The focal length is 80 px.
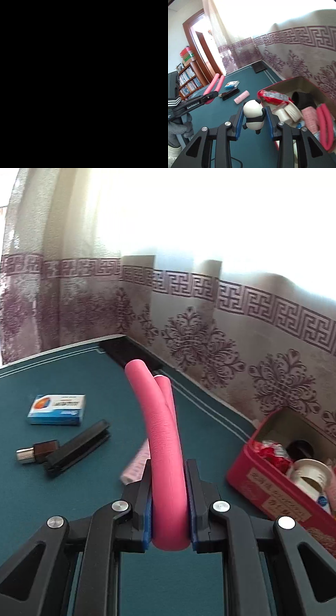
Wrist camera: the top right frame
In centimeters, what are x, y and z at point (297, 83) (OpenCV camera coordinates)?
(17.0, -0.3, 26.4)

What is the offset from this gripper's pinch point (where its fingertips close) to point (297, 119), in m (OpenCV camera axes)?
(0.102, 0.038, 0.022)

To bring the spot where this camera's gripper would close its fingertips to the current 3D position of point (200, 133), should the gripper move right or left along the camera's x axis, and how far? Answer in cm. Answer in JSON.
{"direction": "left", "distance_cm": 5.6}

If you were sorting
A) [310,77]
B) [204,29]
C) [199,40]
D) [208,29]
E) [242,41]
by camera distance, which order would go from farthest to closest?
[208,29] → [204,29] → [199,40] → [242,41] → [310,77]

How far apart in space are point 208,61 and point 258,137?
5.988ft

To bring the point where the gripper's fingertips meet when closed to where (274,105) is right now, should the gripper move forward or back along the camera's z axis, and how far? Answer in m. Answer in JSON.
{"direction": "forward", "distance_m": 0.096}

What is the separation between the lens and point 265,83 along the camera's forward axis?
1.264 ft

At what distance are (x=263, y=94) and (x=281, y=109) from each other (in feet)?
0.211

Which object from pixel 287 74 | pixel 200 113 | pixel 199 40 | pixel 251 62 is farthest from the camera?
pixel 199 40

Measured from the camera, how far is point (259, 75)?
0.465 m

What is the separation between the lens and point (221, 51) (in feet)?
1.921

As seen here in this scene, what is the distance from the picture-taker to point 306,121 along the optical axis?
0.468 feet

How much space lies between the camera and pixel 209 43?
223.5 cm

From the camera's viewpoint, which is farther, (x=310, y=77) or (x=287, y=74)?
(x=287, y=74)

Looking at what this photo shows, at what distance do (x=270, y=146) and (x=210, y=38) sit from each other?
11.678 feet

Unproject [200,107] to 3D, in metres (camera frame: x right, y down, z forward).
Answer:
(-0.341, 0.150, 0.429)

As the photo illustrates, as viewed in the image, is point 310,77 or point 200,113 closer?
point 310,77

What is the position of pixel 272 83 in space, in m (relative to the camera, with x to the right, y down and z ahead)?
(0.098, -0.004, 0.362)

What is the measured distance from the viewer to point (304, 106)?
0.180m

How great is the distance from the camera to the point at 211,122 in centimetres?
29.9

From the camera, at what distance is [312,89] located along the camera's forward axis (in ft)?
0.667

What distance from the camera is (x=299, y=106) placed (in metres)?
0.179

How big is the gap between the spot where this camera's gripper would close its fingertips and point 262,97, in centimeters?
10.2

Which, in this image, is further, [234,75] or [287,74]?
[234,75]

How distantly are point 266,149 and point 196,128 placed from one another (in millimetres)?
357

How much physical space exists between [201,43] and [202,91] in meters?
2.308

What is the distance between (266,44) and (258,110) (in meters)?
0.298
